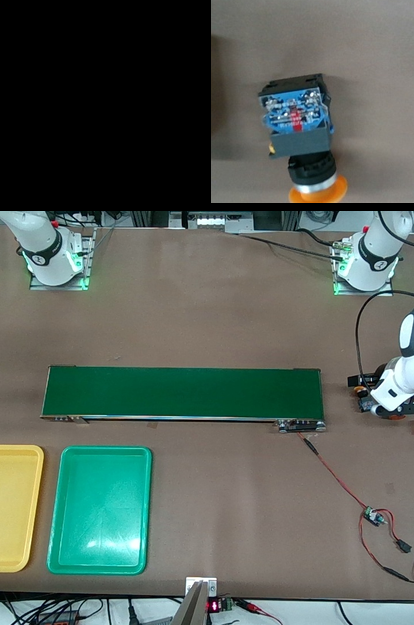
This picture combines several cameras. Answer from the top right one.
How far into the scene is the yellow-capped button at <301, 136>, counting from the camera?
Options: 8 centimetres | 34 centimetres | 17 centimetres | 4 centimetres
17 centimetres

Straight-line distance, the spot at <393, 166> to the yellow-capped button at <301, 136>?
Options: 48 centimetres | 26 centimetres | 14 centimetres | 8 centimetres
8 centimetres

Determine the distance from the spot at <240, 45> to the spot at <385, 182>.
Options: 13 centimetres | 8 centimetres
13 centimetres

